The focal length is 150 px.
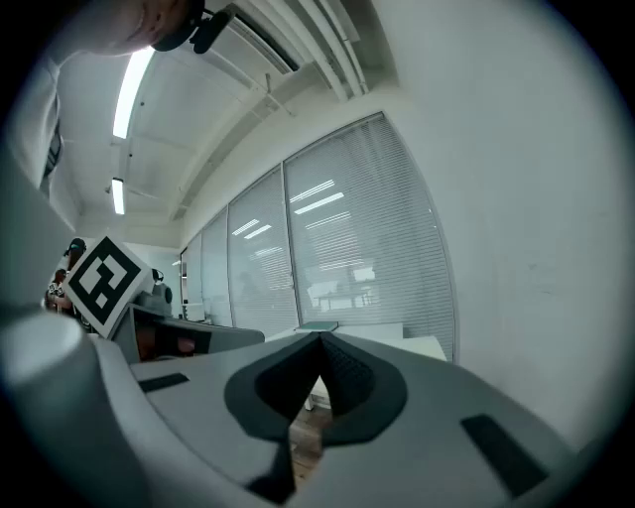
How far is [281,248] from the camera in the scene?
4.348 feet

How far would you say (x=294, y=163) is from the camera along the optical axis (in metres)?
1.370

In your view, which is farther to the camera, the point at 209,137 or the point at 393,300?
the point at 209,137

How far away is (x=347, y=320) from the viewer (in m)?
0.957

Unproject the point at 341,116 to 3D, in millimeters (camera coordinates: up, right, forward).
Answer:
(1317, 213, 1118)

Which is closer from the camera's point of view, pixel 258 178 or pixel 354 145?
pixel 354 145

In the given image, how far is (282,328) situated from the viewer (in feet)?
4.124

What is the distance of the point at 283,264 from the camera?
1.297 metres

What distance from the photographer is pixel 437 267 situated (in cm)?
71.1

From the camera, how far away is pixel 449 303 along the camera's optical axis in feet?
2.137

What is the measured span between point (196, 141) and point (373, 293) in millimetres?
3970

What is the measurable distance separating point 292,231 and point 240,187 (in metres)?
1.317

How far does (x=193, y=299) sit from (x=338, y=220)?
3701 mm

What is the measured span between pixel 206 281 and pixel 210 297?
0.331 metres

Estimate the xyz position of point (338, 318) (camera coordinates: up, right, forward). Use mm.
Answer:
(-443, 135, 991)

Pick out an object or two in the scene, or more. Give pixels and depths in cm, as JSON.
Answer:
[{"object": "book", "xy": [320, 324], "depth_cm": 96.0}]

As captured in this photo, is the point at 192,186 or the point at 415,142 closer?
the point at 415,142

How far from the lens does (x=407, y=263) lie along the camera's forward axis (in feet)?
2.630
